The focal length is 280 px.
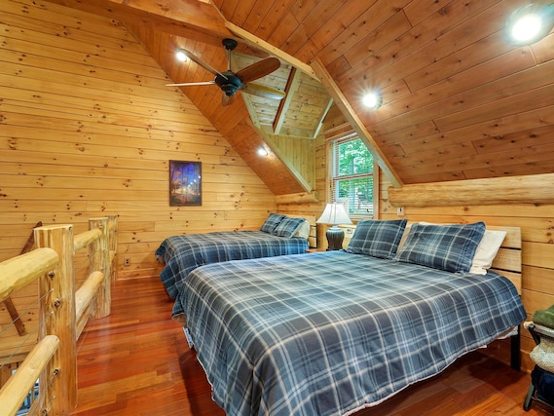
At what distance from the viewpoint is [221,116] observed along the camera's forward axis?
14.4 ft

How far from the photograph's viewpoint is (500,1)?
1.38 m

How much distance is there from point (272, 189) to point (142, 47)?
312 cm

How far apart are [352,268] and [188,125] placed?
12.4 feet

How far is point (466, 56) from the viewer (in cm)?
166

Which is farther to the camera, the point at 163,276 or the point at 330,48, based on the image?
the point at 163,276

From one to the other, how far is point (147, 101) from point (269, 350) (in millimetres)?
4530

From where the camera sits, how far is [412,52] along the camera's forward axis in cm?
183

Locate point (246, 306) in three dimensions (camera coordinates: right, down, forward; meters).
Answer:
(-0.15, 0.49, 1.38)

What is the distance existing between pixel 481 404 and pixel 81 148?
513cm

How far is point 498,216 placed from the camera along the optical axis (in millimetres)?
2159

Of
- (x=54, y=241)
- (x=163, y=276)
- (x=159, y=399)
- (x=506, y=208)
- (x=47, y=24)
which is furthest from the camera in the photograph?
(x=47, y=24)

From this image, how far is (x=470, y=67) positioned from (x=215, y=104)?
3.39m

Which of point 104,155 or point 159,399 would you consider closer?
point 159,399

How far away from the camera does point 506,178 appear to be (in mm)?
2064

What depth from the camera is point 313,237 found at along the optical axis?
4.27 meters

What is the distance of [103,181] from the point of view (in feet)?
13.8

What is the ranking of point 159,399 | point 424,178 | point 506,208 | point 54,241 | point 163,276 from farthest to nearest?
point 163,276, point 424,178, point 506,208, point 159,399, point 54,241

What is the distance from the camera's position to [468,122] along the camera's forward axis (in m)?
1.94

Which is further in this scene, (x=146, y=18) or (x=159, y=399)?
(x=146, y=18)

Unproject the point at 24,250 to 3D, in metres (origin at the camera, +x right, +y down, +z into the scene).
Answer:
(-3.31, 0.56, 3.68)

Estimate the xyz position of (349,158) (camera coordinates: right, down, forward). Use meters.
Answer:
(0.98, -0.67, 3.76)

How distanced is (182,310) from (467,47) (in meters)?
2.56
